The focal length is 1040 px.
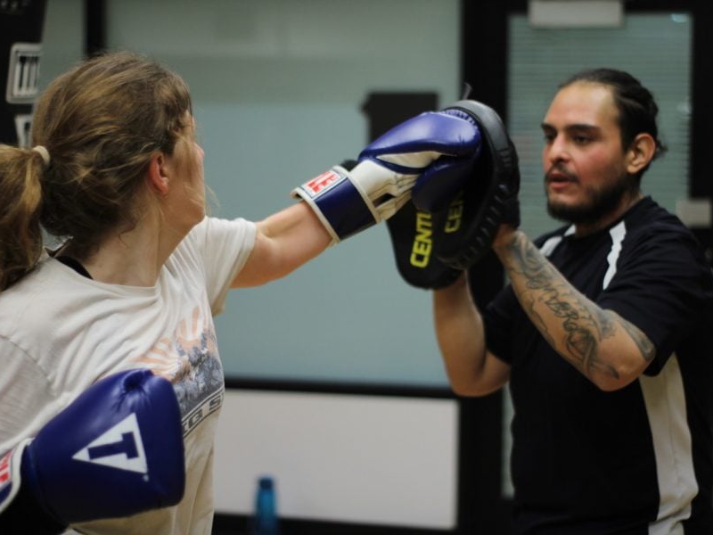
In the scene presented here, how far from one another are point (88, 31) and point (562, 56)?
1.84m

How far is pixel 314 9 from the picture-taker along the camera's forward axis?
3.94 metres

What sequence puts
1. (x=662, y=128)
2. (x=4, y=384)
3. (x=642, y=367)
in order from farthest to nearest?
(x=662, y=128), (x=642, y=367), (x=4, y=384)

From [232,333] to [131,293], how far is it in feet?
8.49

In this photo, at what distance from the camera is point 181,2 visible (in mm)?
4048

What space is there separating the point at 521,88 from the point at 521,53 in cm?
13

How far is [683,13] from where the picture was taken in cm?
368

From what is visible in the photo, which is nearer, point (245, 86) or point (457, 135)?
point (457, 135)

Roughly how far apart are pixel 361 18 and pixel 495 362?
83.8 inches

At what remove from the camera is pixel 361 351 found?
396 centimetres

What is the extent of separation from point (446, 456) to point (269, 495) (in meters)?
0.68

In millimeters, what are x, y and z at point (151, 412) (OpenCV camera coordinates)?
(-257, 181, 1309)

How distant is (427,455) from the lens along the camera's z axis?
388cm

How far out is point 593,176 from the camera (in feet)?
6.42

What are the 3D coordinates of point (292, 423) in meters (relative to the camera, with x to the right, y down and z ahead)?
(-0.24, 0.59, 3.97)

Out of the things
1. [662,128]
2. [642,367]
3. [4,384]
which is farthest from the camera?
[662,128]

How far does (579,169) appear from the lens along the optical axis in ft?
6.45

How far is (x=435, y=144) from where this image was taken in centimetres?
182

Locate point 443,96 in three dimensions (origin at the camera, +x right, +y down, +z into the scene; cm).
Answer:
(32, -63, 384)

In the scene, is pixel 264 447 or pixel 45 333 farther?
pixel 264 447

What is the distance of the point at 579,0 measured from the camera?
12.1ft

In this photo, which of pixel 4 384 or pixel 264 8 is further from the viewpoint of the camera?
pixel 264 8

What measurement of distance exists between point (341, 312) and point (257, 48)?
1.06 metres
